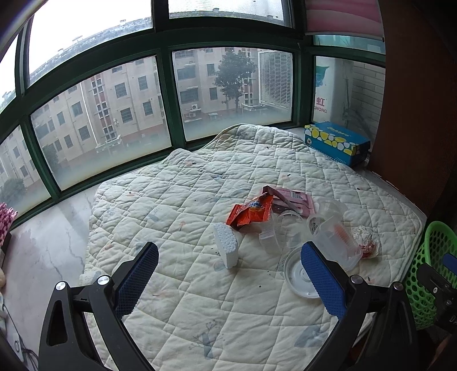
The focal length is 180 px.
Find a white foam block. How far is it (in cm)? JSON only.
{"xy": [226, 241], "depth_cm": 24.9}
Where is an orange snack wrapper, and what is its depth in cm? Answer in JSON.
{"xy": [257, 210], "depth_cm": 28.6}
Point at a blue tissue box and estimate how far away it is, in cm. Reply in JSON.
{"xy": [332, 139], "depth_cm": 49.2}
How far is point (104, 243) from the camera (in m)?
0.322
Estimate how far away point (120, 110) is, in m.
0.494
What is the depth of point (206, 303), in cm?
22.9
